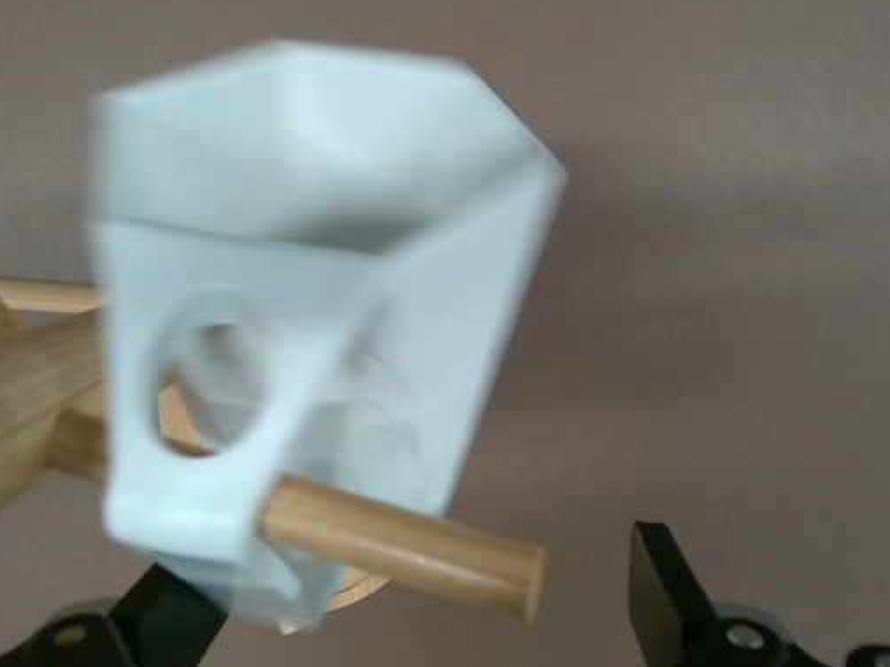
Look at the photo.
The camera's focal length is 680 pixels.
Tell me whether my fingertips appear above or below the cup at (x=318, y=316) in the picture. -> Below
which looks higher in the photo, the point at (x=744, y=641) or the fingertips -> The fingertips
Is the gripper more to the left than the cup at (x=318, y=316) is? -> Nope
